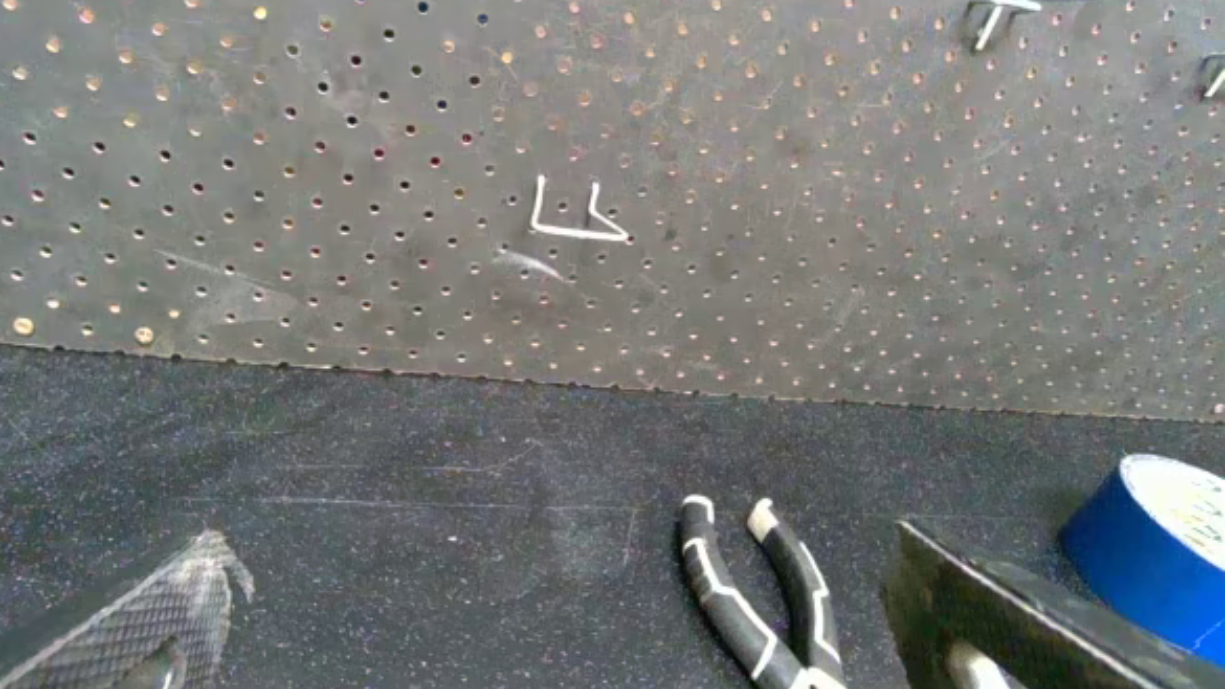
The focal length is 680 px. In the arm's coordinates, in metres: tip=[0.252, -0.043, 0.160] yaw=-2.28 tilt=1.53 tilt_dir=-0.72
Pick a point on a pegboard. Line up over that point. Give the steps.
Pegboard: pixel (227, 135)
Where the gripper would land: below the image
Error right in the image ≈ -0.147 m
Error up in the image ≈ 0.220 m
Image right, in the arm's axes = (cos(yaw), sin(yaw)) = (cos(-2.28), sin(-2.28)) = (-0.651, -0.759)
Image up, in the arm's axes = (-sin(yaw), cos(yaw)) = (0.759, -0.651)
Move = error right × image right + error up × image up = -0.147 × (-0.651, -0.759) + 0.220 × (0.759, -0.651) = (0.263, -0.032) m
New position = tip + move = (0.252, -0.043) + (0.263, -0.032) = (0.515, -0.075) m
Distance to move = √(0.263² + (-0.032)²) = 0.265 m
Lined up already (within 0.02 m)? 0.265 ≥ 0.02, so no
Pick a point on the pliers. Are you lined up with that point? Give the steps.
Pliers: pixel (761, 650)
Where the gripper would land: below the image
Error right in the image ≈ 0.107 m
Error up in the image ≈ 0.097 m
Image right, in the arm's axes = (cos(yaw), sin(yaw)) = (cos(-2.28), sin(-2.28)) = (-0.651, -0.759)
Image up, in the arm's axes = (-sin(yaw), cos(yaw)) = (0.759, -0.651)
Move = error right × image right + error up × image up = 0.107 × (-0.651, -0.759) + 0.097 × (0.759, -0.651) = (0.004, -0.144) m
New position = tip + move = (0.252, -0.043) + (0.004, -0.144) = (0.256, -0.187) m
Distance to move = √(0.004² + (-0.144)²) = 0.144 m
Lined up (within 0.02 m)? 0.144 ≥ 0.02, so no
